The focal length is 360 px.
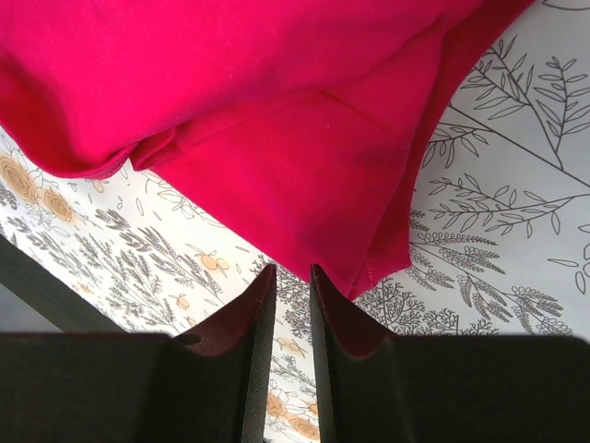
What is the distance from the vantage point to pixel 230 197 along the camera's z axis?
0.168 m

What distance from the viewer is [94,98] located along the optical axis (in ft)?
0.457

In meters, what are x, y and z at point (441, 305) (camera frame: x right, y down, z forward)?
(0.066, 0.037, 0.164)

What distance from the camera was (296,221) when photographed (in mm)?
158

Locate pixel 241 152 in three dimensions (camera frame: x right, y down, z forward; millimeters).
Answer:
(-23, -31, 152)

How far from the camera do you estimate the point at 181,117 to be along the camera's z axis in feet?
0.419

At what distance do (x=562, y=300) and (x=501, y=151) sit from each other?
2.58 inches

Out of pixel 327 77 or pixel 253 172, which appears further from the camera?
pixel 253 172

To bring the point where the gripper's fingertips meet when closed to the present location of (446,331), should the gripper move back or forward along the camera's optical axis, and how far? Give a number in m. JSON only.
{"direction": "forward", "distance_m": 0.027}

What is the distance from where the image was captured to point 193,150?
0.161 m

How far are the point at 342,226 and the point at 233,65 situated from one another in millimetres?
74

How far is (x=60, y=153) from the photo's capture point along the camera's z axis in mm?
152

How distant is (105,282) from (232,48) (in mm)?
268

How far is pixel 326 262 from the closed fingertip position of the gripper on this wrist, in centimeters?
1.9

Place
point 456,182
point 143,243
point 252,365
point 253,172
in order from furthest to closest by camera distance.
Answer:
point 143,243 > point 253,172 > point 456,182 > point 252,365

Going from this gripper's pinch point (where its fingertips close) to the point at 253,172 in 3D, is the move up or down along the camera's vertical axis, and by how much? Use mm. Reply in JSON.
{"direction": "up", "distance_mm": 42}

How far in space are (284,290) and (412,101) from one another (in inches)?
5.07

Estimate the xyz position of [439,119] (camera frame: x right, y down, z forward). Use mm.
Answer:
(48, -35, 120)

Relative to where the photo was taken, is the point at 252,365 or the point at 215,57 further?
the point at 215,57

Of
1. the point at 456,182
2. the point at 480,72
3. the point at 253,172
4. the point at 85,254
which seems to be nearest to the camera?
the point at 480,72

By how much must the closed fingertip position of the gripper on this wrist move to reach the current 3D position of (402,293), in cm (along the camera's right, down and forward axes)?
(5.2, 1.3, 2.1)

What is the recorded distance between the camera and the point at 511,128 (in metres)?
0.114

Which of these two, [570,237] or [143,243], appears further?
[143,243]

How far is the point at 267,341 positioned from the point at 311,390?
15.6 centimetres

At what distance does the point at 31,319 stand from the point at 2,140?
0.312 meters

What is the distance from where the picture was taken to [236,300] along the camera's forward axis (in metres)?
0.103

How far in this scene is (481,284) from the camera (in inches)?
5.88
